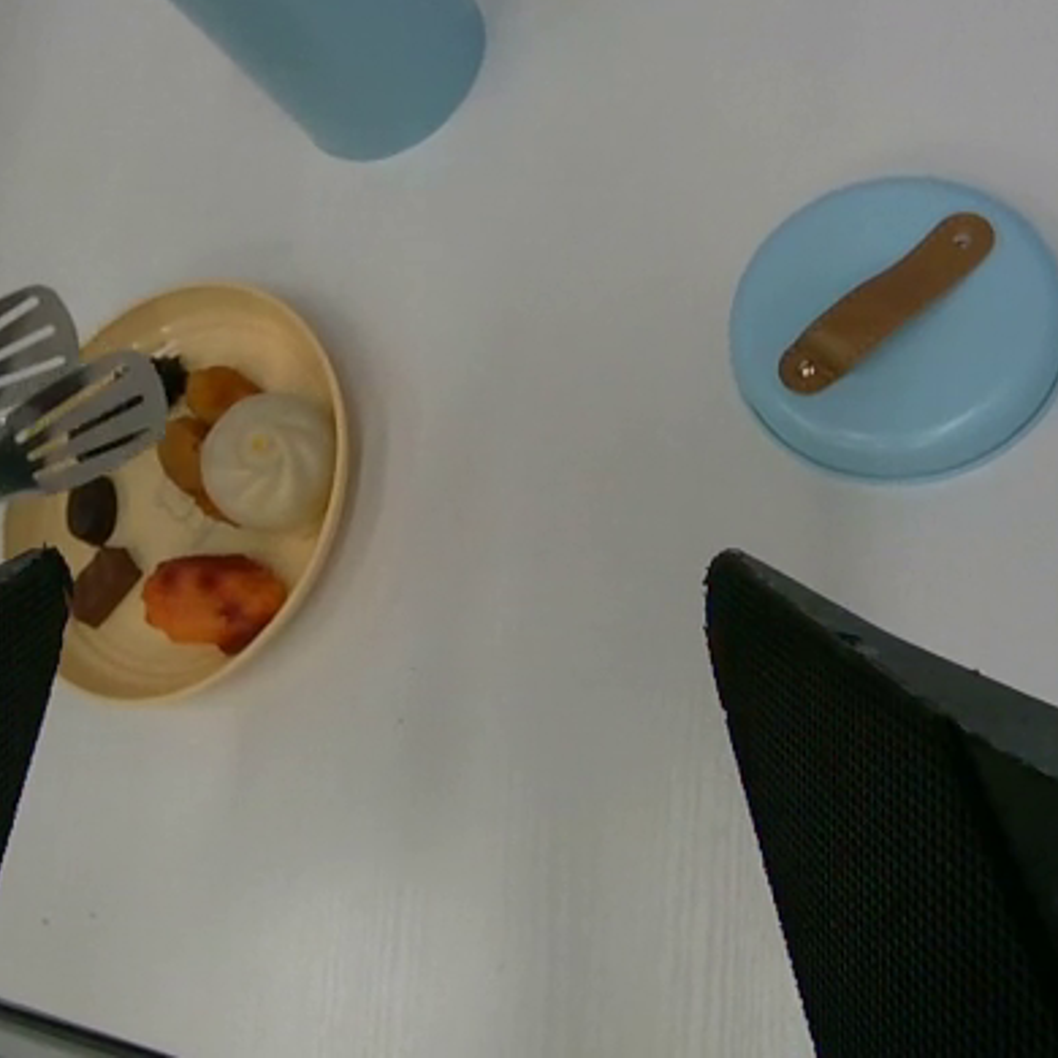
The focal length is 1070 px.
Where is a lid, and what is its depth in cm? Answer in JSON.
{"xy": [912, 378], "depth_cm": 34.3}
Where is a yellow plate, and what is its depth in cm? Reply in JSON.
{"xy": [237, 326], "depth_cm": 51.1}
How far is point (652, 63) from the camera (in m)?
0.460
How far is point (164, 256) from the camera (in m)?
0.569
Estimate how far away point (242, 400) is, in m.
0.459
